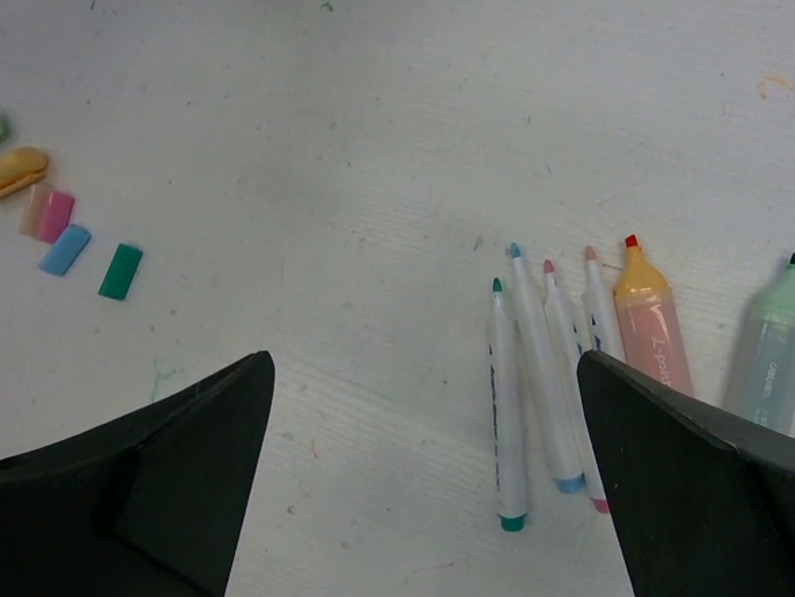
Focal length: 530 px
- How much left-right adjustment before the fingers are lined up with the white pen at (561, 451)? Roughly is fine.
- About 6 cm right, I think.
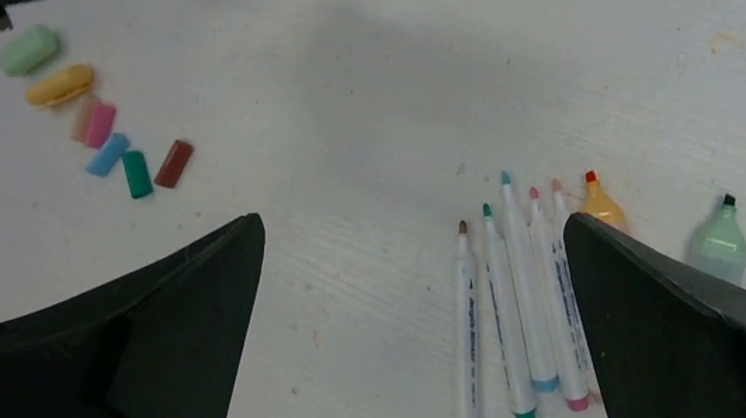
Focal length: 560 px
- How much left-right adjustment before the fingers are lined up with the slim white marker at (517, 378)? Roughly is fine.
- About 5 cm right, I think.
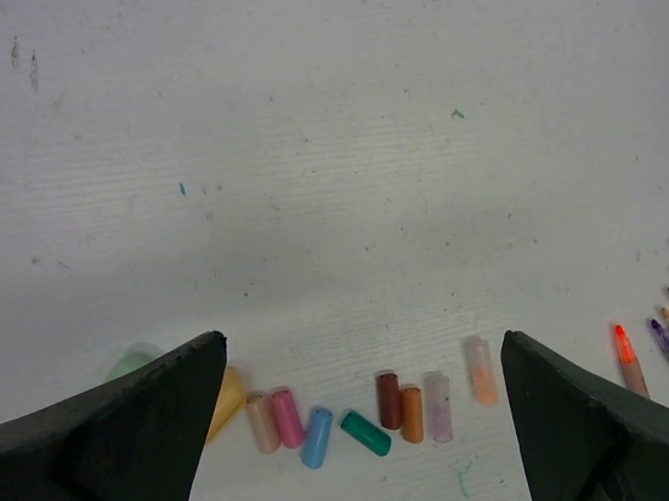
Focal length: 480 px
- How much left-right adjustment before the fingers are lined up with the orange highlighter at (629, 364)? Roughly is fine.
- About 17 cm right, I think.
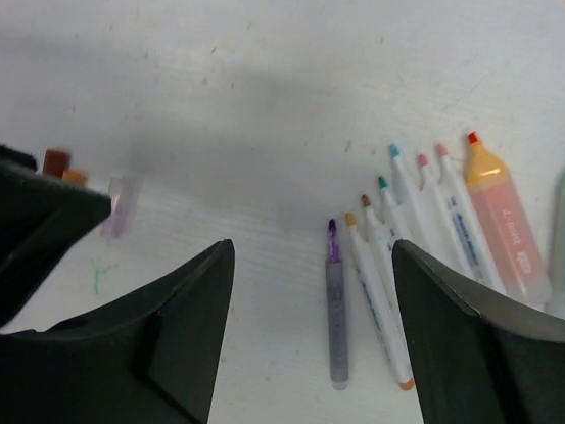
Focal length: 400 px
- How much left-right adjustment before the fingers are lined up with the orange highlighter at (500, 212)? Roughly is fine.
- About 10 cm right, I think.
